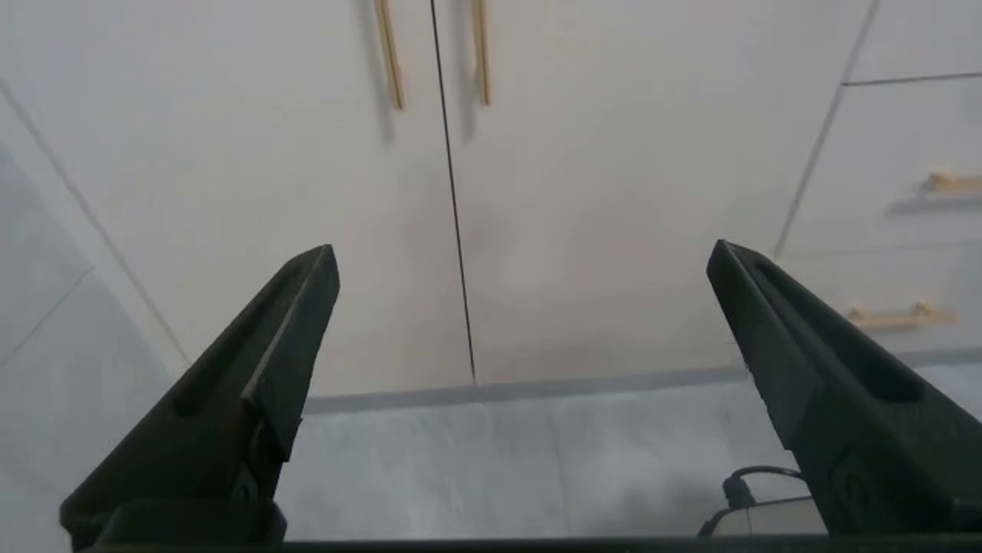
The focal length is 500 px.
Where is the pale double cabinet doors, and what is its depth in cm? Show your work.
Pixel: (614, 185)
Edges: (80, 198), (792, 198)
Apparent span = 792 − 80 = 712 px
Physical span ≈ 80.4 cm
Distance from the camera = focal length × physical span ÷ apparent span = 500 × 80.4 ÷ 712 = 56.5 cm
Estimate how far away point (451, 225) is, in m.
0.579
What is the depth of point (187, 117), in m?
0.467
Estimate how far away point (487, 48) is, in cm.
45.1
